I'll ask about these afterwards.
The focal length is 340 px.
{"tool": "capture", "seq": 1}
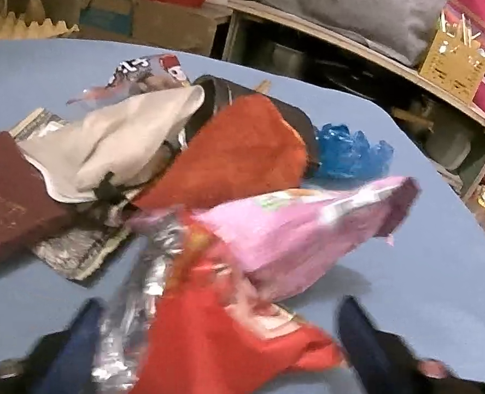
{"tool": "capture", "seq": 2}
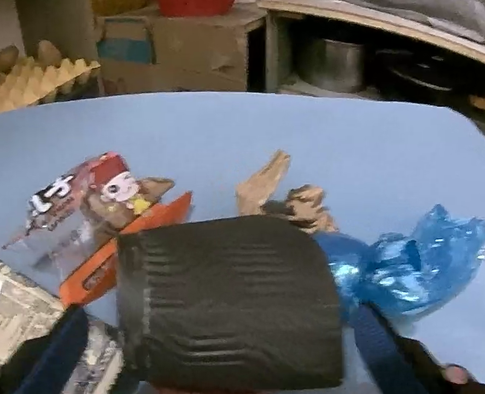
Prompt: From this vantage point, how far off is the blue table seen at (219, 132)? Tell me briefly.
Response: It's 288mm away.

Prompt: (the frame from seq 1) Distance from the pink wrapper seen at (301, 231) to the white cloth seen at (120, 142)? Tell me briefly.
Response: My estimate is 99mm.

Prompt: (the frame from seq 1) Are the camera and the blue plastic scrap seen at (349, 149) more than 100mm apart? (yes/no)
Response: Yes

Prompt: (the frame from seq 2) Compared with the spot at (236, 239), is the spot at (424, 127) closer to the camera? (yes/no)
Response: No

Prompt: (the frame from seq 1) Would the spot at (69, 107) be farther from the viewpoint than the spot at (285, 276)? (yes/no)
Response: Yes

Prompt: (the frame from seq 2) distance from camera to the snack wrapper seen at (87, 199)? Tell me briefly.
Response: It's about 143mm away.

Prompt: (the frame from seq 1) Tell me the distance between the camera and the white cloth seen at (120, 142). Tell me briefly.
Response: That's 158mm.

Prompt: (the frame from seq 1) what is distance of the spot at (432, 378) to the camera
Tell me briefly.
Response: That's 64mm.

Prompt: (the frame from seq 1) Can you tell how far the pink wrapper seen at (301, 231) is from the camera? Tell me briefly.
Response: The camera is 115mm from the pink wrapper seen at (301, 231).

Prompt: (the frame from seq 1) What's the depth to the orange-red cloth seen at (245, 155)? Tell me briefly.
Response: I'd estimate 131mm.

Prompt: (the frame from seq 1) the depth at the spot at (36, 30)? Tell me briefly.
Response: About 574mm from the camera.

